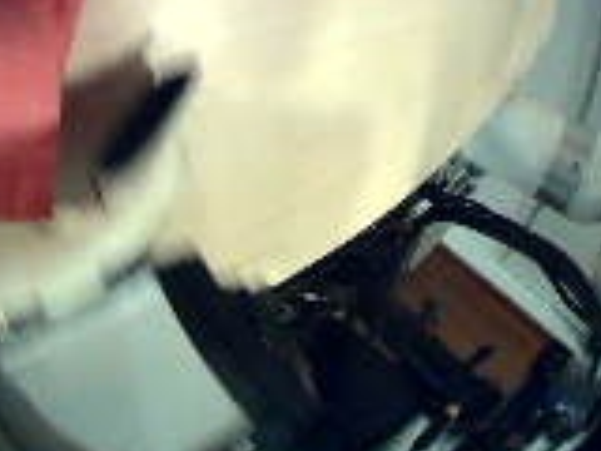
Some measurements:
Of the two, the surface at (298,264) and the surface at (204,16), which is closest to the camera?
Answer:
The surface at (204,16).
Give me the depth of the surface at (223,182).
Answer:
9.1 cm.
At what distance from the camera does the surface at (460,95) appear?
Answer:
17.1 cm.
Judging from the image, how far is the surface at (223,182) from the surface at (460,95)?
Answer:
16.6 cm.
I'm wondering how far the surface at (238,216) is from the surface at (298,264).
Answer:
6.8 cm.
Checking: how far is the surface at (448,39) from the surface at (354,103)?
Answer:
7.5 cm.
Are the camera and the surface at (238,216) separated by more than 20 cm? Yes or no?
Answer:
No.
